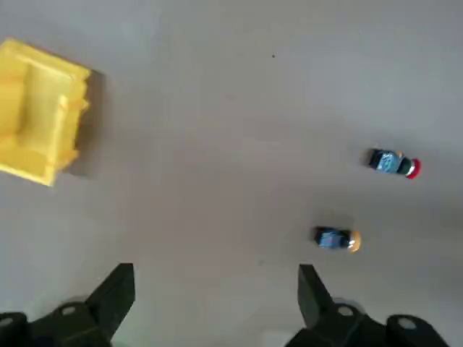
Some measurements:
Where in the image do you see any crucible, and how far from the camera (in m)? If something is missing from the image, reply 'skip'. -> skip
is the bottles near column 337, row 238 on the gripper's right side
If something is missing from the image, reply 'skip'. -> Yes
